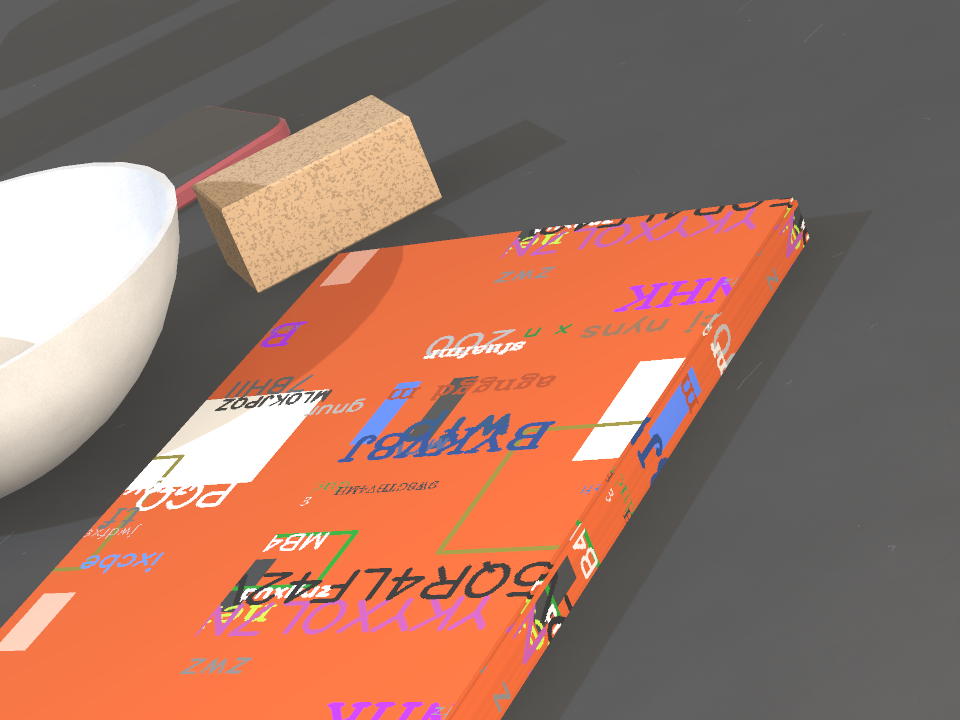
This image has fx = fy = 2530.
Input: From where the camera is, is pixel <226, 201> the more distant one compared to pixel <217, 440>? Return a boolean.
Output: True
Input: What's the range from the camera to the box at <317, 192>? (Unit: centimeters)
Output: 88.9 centimeters
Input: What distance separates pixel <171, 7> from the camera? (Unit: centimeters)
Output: 125.8 centimeters
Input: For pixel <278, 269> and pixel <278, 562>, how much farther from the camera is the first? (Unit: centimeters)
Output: 20.9 centimeters
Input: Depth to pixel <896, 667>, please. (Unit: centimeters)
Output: 56.7 centimeters
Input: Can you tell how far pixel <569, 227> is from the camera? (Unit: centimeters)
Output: 80.8 centimeters
